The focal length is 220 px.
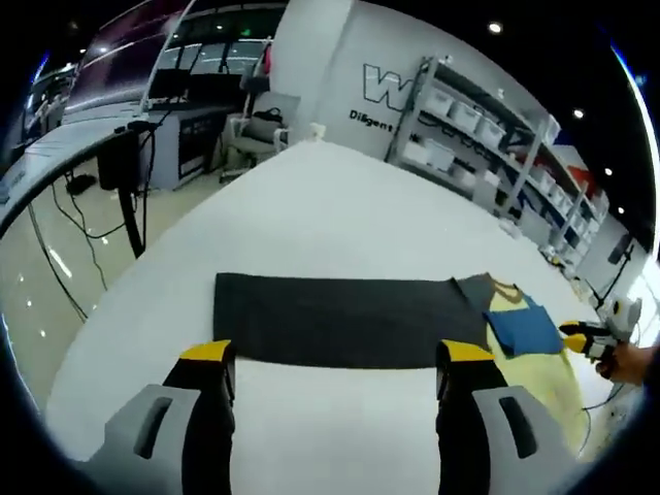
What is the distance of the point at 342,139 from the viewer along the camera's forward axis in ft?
7.92

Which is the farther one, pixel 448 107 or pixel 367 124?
pixel 367 124

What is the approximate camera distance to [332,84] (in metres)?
2.02

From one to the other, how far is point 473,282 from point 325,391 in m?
0.32

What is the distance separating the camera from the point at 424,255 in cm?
35.6

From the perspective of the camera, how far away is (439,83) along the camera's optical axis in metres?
1.83

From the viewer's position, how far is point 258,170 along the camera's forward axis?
43.9 cm

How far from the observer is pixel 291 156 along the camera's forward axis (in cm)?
59.9

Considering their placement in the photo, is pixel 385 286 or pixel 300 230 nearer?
pixel 385 286

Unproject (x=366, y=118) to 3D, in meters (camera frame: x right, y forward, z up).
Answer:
(0.379, 2.241, 1.518)

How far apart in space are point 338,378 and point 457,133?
2966mm

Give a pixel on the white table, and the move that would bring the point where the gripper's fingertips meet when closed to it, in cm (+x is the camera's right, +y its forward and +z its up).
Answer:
(309, 207), offset (-3.9, 24.1, 11.7)

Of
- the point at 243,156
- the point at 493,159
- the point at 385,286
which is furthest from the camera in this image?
the point at 493,159

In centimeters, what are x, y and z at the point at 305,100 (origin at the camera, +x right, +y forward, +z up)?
(-30.8, 196.2, 157.5)

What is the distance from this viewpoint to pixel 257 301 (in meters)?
0.19

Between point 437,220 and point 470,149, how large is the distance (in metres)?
2.57

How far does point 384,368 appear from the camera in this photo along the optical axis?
170mm

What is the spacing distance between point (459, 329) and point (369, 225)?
228 millimetres
